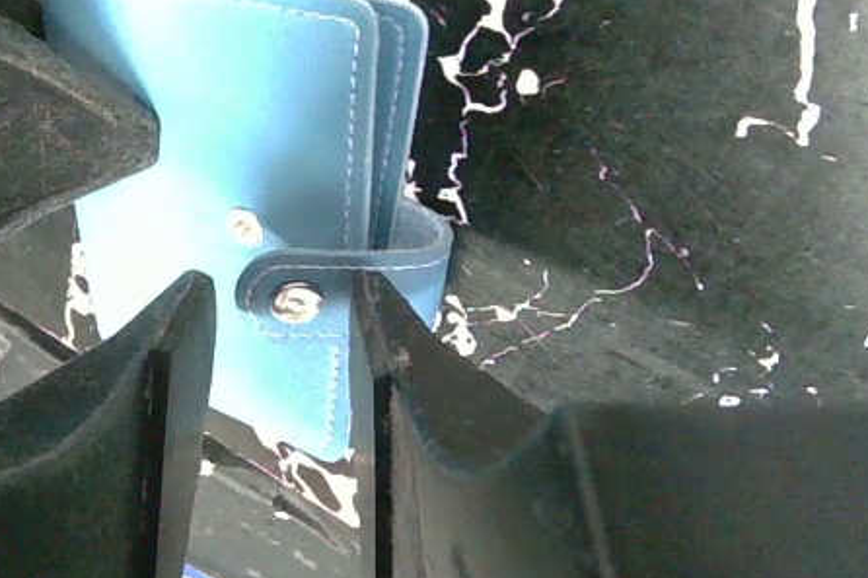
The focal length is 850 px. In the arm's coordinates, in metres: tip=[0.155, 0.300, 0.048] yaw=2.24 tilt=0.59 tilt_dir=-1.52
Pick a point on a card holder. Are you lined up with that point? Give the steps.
Card holder: pixel (269, 55)
Where the gripper would land: (314, 247)
Error right in the image ≈ -0.009 m
Error up in the image ≈ 0.037 m
Image right, in the arm's axes = (cos(yaw), sin(yaw)) = (cos(2.24), sin(2.24)) = (-0.620, 0.784)
Image up, in the arm's axes = (-sin(yaw), cos(yaw)) = (-0.784, -0.620)
Move = error right · image right + error up · image up = -0.009 · (-0.620, 0.784) + 0.037 · (-0.784, -0.620) = (-0.023, -0.030) m
New position = tip + move = (0.155, 0.300) + (-0.023, -0.030) = (0.132, 0.270) m
Length of the move = √((-0.023)² + (-0.030)²) = 0.038 m
Lined up (within 0.02 m)? 0.038 ≥ 0.02, so no
